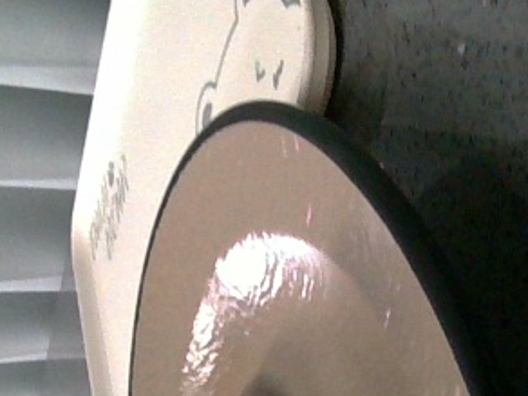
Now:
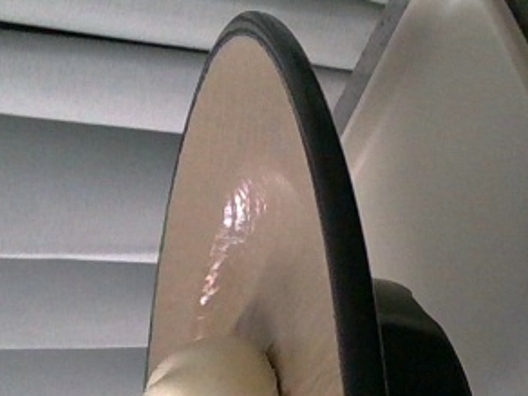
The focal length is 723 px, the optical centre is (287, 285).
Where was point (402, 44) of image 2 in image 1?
out of view
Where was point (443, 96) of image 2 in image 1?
out of view
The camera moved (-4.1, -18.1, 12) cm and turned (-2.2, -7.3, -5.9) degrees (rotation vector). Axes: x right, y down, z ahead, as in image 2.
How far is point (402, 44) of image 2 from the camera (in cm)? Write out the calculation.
Match in image 1: out of view, so can't triangulate
Depth by eye: about 26.2 cm
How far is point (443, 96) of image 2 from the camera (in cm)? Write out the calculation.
Match in image 1: out of view, so can't triangulate
Depth by eye: about 23.8 cm
